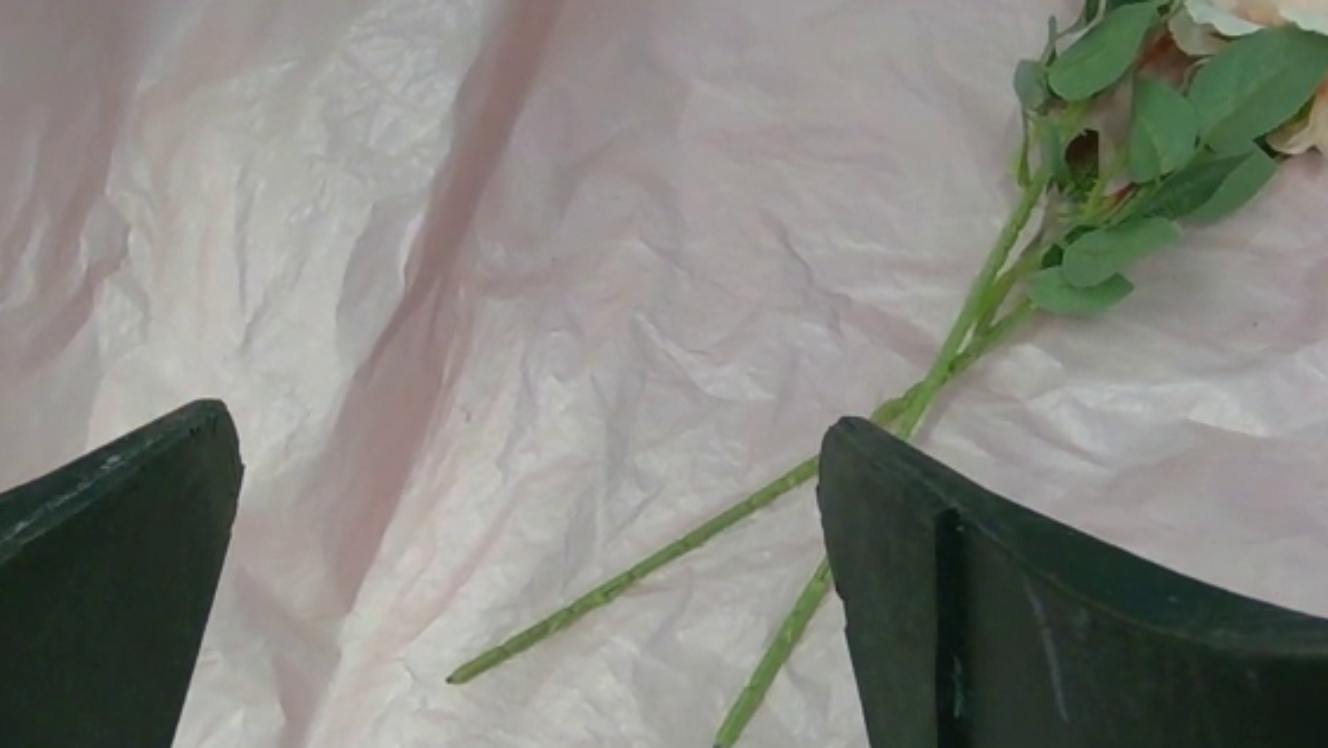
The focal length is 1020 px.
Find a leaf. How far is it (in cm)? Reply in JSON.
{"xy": [1101, 55], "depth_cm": 35.0}
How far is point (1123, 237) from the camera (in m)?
0.34
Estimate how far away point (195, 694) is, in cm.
36.2
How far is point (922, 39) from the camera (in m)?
0.44
